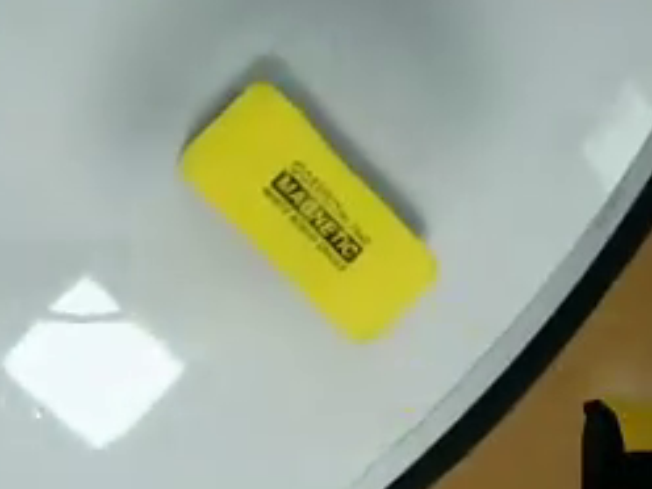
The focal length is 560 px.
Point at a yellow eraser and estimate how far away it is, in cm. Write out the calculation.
Position in the image: (261, 161)
Edges: (218, 119), (405, 307)
Span in the image = √((405 - 218)² + (307 - 119)²) = 265 px
Physical span ≈ 10.7 cm
Depth = focal length · physical span / span in the image = 560 · 10.7 / 265 = 22.6 cm
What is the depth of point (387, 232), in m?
0.216
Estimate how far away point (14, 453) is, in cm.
22.4
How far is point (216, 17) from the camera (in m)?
0.230
